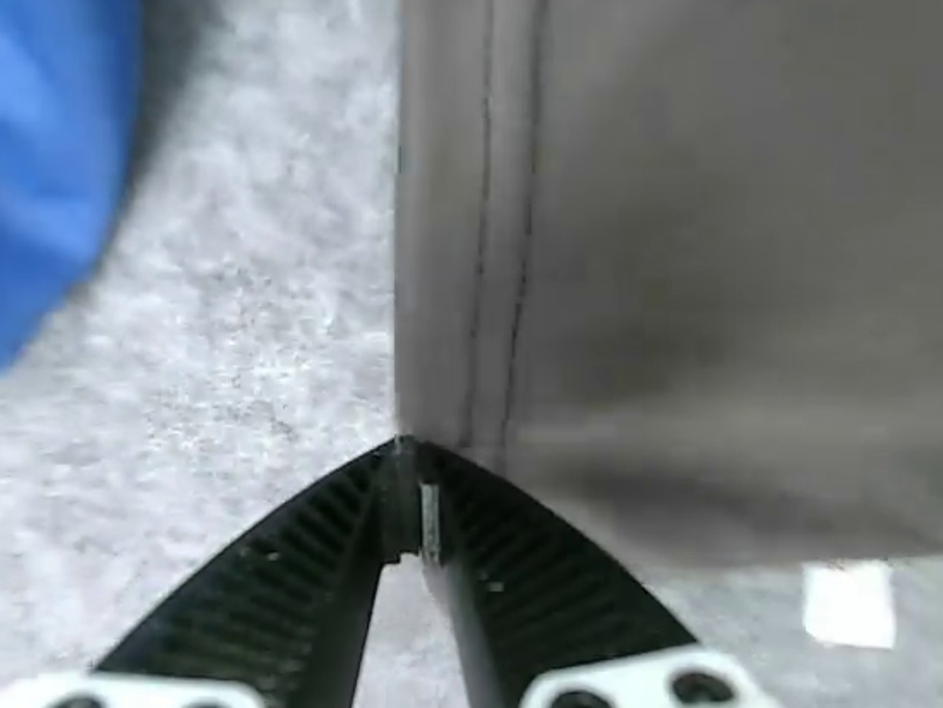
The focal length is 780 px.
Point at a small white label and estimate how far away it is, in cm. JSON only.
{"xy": [849, 602], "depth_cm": 16.8}
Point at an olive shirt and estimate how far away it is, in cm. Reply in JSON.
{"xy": [734, 208], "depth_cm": 11.4}
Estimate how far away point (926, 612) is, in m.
0.172
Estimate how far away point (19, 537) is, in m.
0.153
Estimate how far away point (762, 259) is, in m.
0.117
